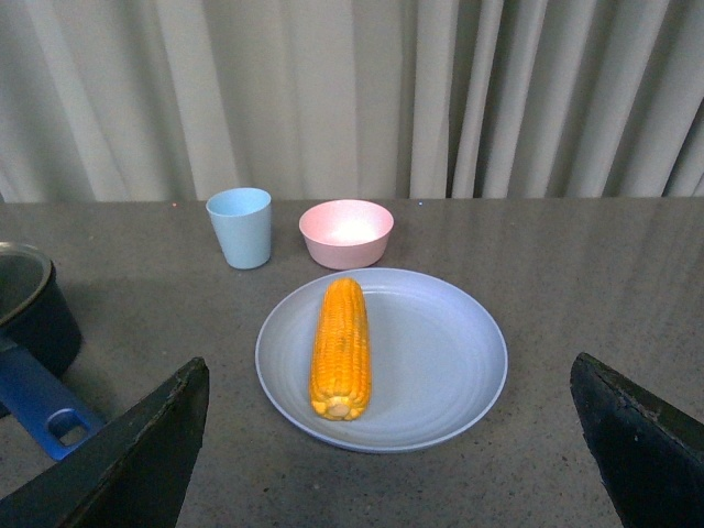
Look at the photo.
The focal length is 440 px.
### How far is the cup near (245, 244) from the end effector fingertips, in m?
About 0.442 m.

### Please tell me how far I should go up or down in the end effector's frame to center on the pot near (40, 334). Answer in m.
0.166 m down.

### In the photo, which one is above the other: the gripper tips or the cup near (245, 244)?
The cup near (245, 244).

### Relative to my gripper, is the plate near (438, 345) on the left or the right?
Right.

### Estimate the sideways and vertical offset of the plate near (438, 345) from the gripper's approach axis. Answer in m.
0.074 m to the right / 0.205 m down.

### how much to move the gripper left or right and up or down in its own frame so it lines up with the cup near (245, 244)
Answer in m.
0.135 m to the left / 0.165 m down.

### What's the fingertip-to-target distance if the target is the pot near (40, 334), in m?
About 0.390 m.

